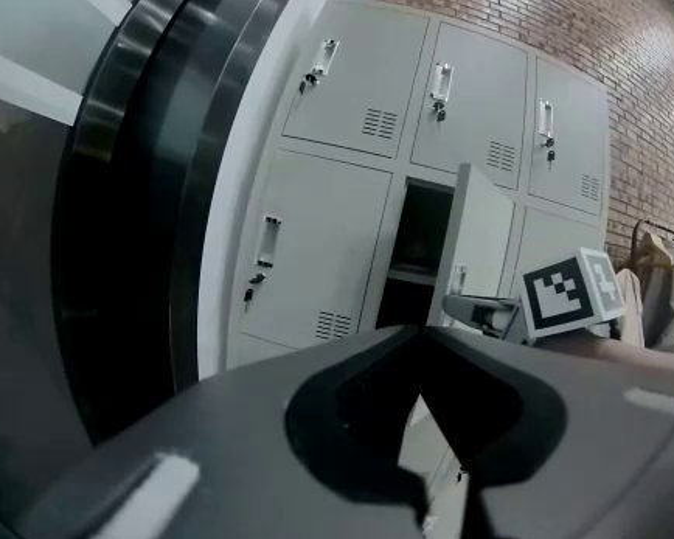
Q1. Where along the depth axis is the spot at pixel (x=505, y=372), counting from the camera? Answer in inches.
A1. 2.4 inches

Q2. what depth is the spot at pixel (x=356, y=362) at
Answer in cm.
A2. 8.2 centimetres

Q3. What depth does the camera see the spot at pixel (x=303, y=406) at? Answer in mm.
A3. 63 millimetres

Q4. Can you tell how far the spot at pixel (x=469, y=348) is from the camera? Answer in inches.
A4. 3.1 inches

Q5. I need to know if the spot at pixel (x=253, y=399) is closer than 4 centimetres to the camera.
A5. No

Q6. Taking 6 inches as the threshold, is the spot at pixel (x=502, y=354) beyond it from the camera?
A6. No

